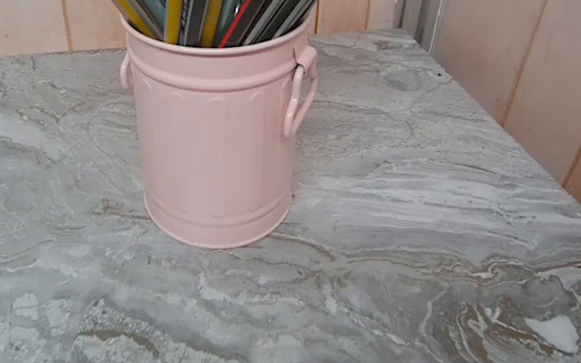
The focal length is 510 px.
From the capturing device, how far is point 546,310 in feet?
0.919

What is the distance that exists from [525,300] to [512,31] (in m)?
0.215

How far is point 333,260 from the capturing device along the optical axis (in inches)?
11.33

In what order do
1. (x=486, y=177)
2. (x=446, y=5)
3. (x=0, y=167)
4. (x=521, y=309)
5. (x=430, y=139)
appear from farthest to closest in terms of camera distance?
(x=446, y=5)
(x=430, y=139)
(x=486, y=177)
(x=0, y=167)
(x=521, y=309)

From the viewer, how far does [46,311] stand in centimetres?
24.6

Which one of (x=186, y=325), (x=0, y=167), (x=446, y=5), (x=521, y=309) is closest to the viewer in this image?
(x=186, y=325)

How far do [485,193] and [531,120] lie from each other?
100mm

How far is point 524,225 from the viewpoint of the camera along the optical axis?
1.067ft

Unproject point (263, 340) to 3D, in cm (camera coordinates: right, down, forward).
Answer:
(-1.5, 6.8, 24.8)

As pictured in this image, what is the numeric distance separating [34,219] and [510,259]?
27.1 centimetres

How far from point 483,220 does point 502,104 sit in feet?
0.478

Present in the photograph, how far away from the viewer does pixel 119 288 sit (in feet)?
0.852

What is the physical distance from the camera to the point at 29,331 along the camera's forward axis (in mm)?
237

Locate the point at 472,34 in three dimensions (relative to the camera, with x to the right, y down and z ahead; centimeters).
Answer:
(15.3, -12.1, 44.9)

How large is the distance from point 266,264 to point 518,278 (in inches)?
5.23

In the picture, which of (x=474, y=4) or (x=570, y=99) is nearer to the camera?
(x=570, y=99)

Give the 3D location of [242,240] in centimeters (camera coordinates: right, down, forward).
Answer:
(-2.9, 2.9, 28.3)

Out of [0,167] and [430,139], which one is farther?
[430,139]

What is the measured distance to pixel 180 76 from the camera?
0.710 feet

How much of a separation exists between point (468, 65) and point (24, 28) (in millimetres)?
401

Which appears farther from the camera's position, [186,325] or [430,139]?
[430,139]

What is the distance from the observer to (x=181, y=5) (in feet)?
0.631

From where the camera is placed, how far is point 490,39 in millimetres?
434
